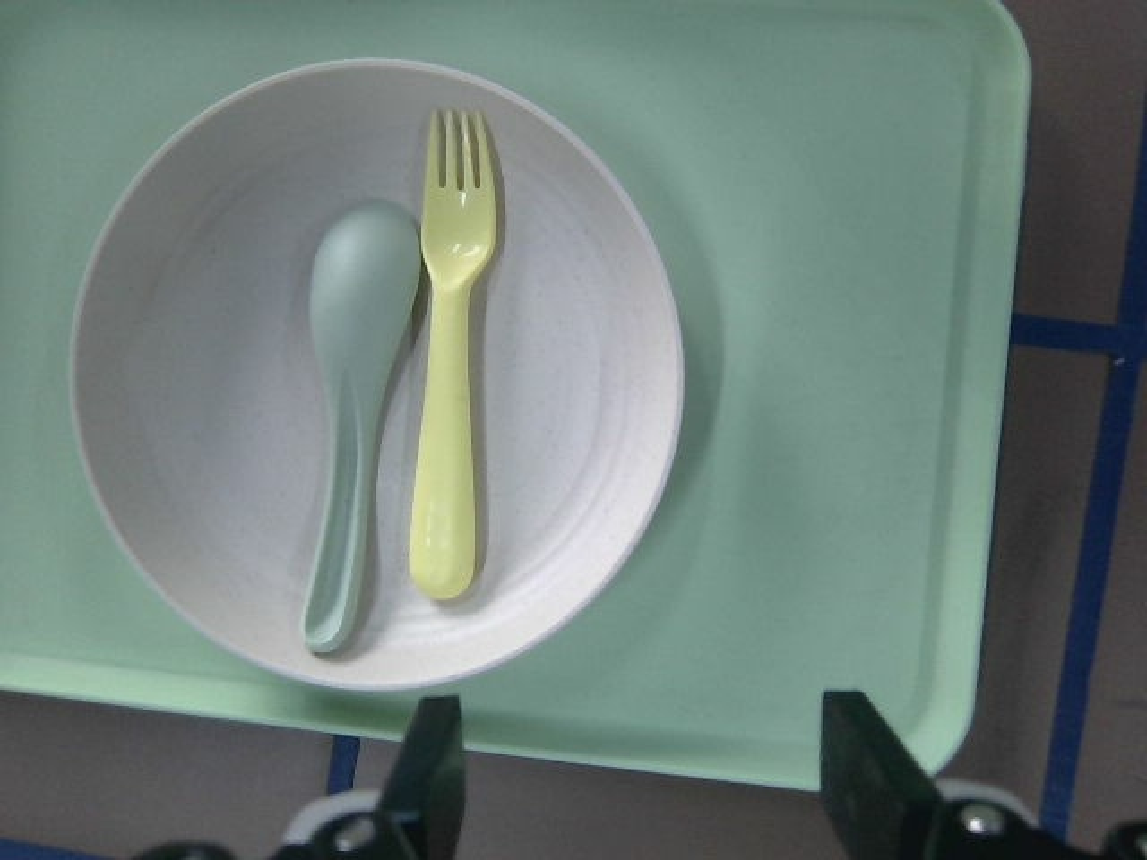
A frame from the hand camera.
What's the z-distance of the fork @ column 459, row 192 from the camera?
Estimated at 27.4 centimeters.
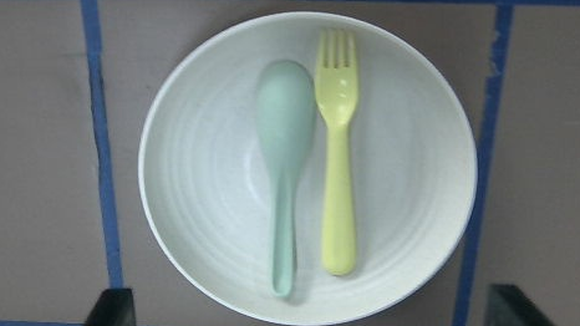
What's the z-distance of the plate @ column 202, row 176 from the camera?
Estimated at 36.1 centimeters.
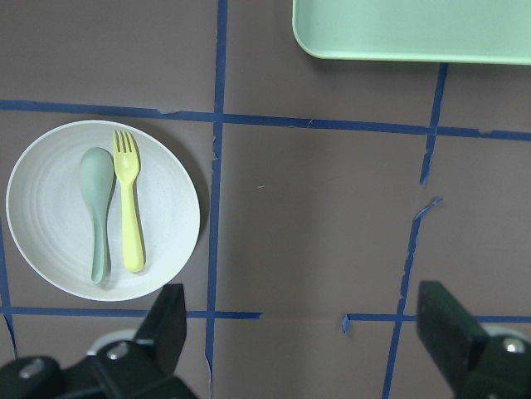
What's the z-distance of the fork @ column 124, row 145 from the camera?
Estimated at 40.6 centimeters.
